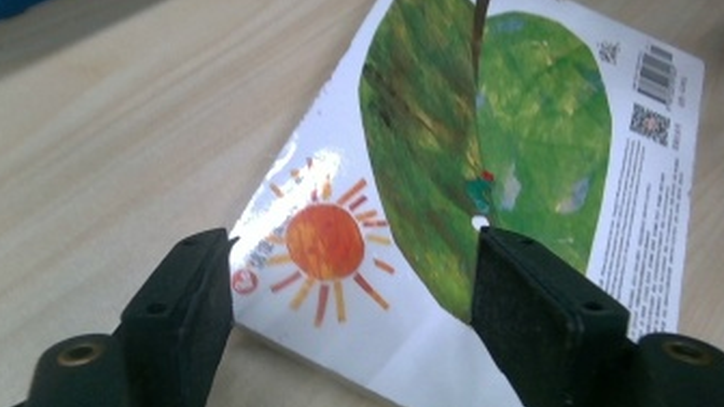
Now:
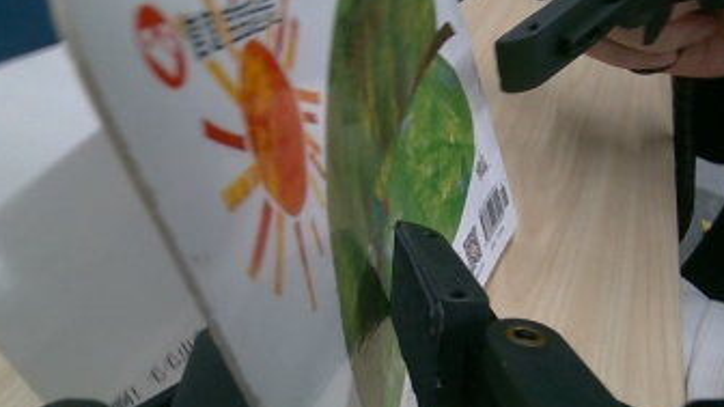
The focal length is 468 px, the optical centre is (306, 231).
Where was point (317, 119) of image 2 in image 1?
moved
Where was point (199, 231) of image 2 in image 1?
moved
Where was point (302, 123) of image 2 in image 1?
moved
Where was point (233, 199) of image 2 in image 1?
moved
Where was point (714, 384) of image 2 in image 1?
out of view
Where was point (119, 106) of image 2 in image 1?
moved
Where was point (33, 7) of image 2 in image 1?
out of view
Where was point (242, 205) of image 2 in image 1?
moved
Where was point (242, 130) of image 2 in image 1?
moved
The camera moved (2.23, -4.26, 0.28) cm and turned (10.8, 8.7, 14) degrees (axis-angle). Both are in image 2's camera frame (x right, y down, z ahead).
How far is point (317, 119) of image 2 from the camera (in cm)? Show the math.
Same point in image 1: it moved, so can't triangulate
Depth by eye ~ 7.2 cm
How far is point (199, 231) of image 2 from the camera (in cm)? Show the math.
Same point in image 1: it moved, so can't triangulate
Depth by eye ~ 4.9 cm
